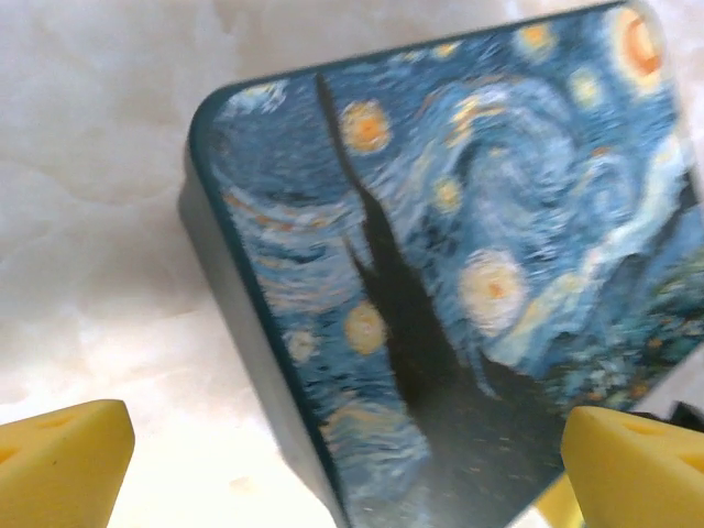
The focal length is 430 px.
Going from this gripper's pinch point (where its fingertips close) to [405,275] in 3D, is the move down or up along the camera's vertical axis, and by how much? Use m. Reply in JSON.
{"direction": "up", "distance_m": 0.032}

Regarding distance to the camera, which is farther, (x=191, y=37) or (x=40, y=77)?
(x=191, y=37)

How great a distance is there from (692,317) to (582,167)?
0.076 meters

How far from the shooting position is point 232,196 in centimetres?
9.1

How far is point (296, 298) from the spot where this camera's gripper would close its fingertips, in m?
0.030

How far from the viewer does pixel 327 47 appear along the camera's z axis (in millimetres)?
185

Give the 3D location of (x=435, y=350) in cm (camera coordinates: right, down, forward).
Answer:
(2.3, 2.1, 10.9)

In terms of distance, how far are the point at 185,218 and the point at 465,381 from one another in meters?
0.111

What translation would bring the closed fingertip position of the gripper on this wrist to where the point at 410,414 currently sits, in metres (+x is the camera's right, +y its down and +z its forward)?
(0.015, 0.001, 0.011)

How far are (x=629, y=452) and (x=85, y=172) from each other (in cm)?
16.6

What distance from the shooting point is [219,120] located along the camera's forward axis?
0.299 ft

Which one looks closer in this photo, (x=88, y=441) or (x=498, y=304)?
(x=88, y=441)

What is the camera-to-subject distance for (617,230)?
0.142 m

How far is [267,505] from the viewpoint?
0.539 feet

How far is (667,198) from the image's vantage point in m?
0.154

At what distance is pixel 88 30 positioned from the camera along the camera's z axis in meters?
0.147

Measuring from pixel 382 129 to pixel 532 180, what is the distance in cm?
5.1

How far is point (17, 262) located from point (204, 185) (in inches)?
3.48

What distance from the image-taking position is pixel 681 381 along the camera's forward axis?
0.933 ft

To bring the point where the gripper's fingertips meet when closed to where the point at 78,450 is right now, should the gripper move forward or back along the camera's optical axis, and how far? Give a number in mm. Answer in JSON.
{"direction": "back", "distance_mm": 17}

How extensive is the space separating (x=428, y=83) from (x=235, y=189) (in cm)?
5.9

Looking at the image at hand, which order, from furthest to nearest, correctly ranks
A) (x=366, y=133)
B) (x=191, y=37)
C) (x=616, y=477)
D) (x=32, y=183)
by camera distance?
(x=191, y=37) → (x=32, y=183) → (x=366, y=133) → (x=616, y=477)

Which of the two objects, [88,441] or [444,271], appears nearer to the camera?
[88,441]

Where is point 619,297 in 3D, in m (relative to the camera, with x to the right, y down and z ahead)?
(0.091, 0.010, 0.141)

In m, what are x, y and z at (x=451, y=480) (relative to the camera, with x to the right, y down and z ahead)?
(0.027, 0.054, 0.109)

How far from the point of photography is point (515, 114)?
0.125m

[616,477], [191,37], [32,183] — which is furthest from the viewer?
[191,37]
